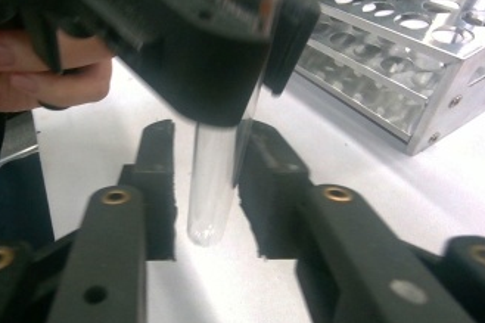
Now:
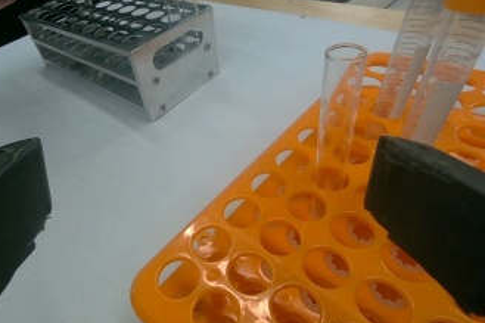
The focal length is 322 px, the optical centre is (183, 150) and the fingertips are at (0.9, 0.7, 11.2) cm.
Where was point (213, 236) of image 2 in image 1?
out of view
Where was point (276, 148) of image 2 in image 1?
out of view
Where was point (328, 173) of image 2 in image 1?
out of view
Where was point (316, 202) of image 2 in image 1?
out of view
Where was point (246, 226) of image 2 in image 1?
out of view
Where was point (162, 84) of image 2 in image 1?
[456, 107]
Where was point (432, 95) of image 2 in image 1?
out of view
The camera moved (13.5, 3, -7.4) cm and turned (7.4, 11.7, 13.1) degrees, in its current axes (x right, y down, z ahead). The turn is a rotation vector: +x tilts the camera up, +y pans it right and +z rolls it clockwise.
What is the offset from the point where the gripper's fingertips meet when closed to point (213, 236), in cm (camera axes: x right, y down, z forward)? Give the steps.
Same point in image 1: out of view, so can't triangulate
Estimated depth ≈ 15.8 cm
Right of the camera = (x - centre x) * depth / focal length = (213 - 183) * 15.8 / 322 = 1.5 cm
Down from the camera = (y - centre y) * depth / focal length = (236 - 150) * 15.8 / 322 = 4.2 cm
Offset = (right, down, depth) - fingertips = (1.5, 4.2, 15.8) - (0.9, 0.7, 11.2) = (0.6, 3.5, 4.6) cm
Between the fingers? no
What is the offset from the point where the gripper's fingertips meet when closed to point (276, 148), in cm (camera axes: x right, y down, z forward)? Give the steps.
Same point in image 1: out of view, so can't triangulate
Estimated depth ≈ 18.7 cm
Right of the camera = (x - centre x) * depth / focal length = (276 - 183) * 18.7 / 322 = 5.4 cm
Down from the camera = (y - centre y) * depth / focal length = (148 - 150) * 18.7 / 322 = -0.1 cm
Offset = (right, down, depth) - fingertips = (5.4, -0.1, 18.7) - (0.9, 0.7, 11.2) = (4.5, -0.8, 7.5) cm
Between the fingers? no
